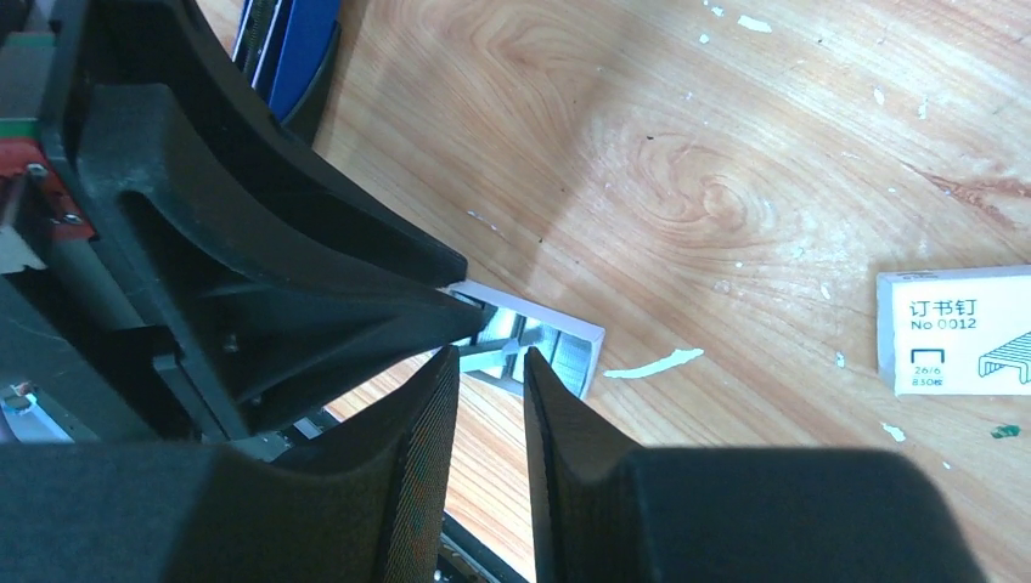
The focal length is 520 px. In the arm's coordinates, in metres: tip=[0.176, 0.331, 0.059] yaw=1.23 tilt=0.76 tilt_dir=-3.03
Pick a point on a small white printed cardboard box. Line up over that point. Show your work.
Small white printed cardboard box: at (953, 315)
Where the gripper would land: (537, 324)
Error right in the picture ≈ 0.114 m
Error up in the picture ≈ 0.018 m
Picture right, in the arm's axes = (cos(yaw), sin(yaw)) = (cos(1.23), sin(1.23)) = (0.334, 0.942)
Picture up, in the arm's axes = (-sin(yaw), cos(yaw)) = (-0.942, 0.334)
Move = error right · picture right + error up · picture up = 0.114 · (0.334, 0.942) + 0.018 · (-0.942, 0.334) = (0.021, 0.113) m
New position = tip + move = (0.176, 0.331) + (0.021, 0.113) = (0.197, 0.444) m
Length of the move = √(0.021² + 0.113²) = 0.115 m
Lined up before the move (within 0.02 m)? 0.115 ≥ 0.02, so no
